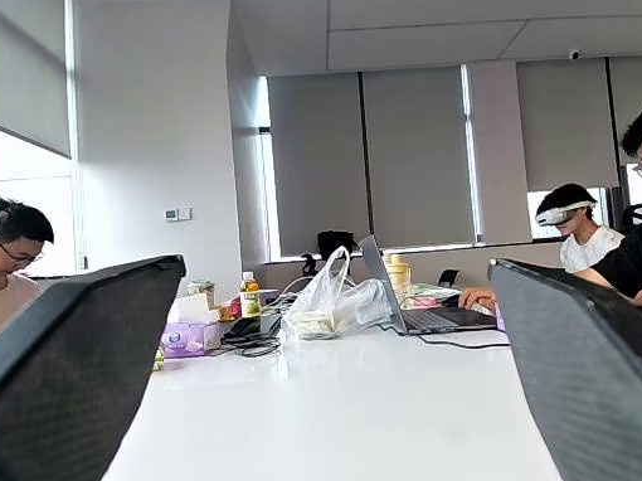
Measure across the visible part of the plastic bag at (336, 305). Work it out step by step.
Real size ≈ 16.9 cm
Edges: (309, 283), (362, 326)
Size in the image = √((362 − 309)² + (326 − 283)²) = 68 px
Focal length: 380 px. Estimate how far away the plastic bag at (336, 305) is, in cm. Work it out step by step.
Depth = focal length × real size / size in the image = 380 × 16.9 / 68 = 94.4 cm
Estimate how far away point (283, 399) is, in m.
0.511
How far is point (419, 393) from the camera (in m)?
0.489
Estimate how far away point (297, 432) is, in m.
0.403
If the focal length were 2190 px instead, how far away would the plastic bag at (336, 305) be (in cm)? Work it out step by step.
Depth = focal length × real size / size in the image = 2190 × 16.9 / 68 = 544.3 cm
